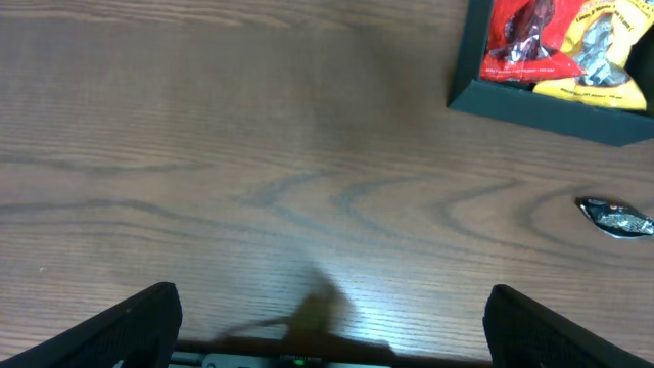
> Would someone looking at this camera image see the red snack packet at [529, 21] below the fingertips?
no
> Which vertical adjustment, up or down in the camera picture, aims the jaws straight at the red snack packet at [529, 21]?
up
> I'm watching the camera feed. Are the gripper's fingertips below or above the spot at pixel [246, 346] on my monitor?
above
